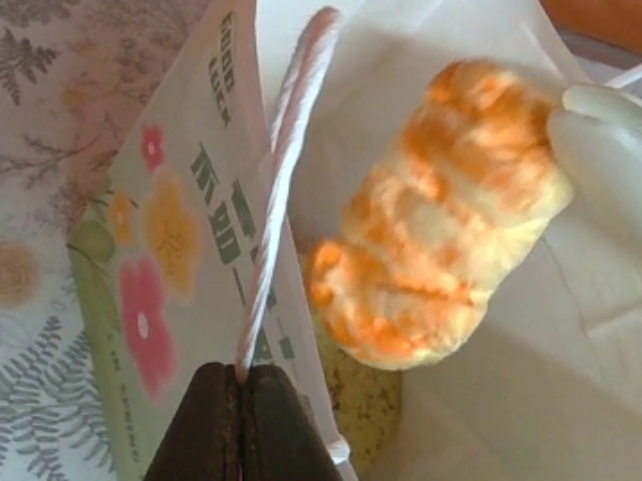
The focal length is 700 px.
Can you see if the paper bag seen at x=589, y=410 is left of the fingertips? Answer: no
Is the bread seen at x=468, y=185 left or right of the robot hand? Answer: Easy: right.
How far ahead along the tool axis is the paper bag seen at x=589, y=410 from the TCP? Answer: Estimated 11.1 cm.
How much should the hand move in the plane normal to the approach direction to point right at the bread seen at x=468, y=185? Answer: Shift 7.4 cm right and 3.5 cm down.
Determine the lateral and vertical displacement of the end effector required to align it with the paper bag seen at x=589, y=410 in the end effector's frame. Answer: It's 12.6 cm right and 11.8 cm down.
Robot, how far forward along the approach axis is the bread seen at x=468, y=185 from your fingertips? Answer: About 12.4 cm, forward only.
